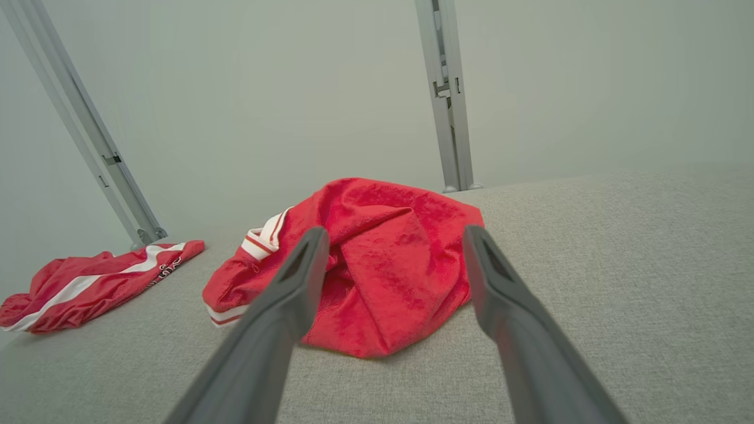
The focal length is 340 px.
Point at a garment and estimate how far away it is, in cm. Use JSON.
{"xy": [397, 288], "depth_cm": 28.8}
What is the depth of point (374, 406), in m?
0.244
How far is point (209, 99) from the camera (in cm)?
91.2
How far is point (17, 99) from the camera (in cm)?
76.1
